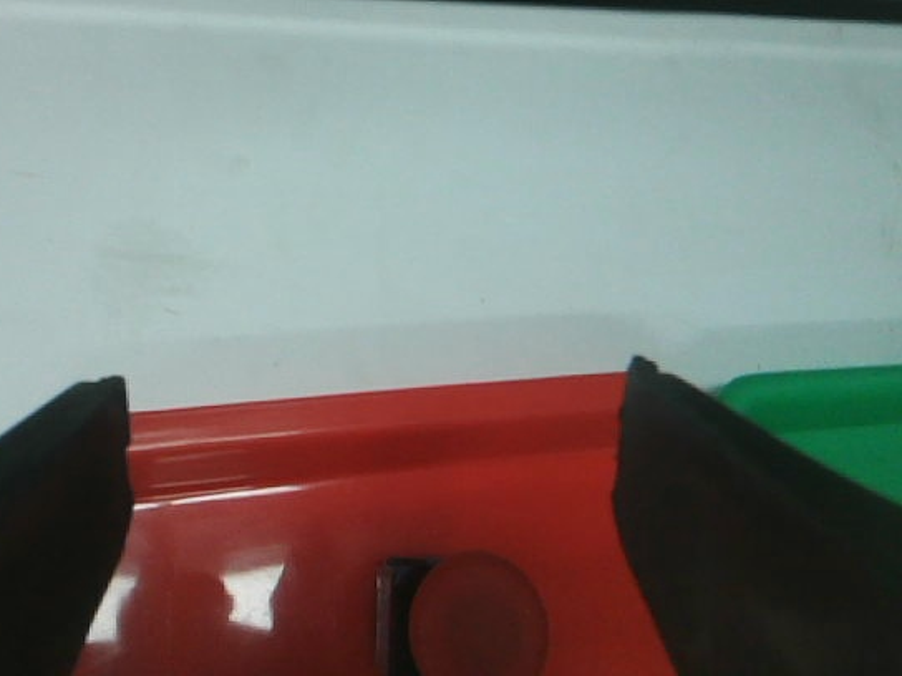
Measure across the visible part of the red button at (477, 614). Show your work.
Physical span ≈ 3.7 cm
Edges: (412, 614), (544, 614)
Apparent span = 544 − 412 = 132 px
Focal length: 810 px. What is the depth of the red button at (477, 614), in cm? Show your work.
Depth = focal length × physical span ÷ apparent span = 810 × 3.7 ÷ 132 = 22.7 cm
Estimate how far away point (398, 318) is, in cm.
32.9
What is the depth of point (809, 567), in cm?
7.1
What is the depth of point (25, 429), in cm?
9.0
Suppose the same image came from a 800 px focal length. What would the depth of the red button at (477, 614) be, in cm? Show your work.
Depth = focal length × physical span ÷ apparent span = 800 × 3.7 ÷ 132 = 22.4 cm
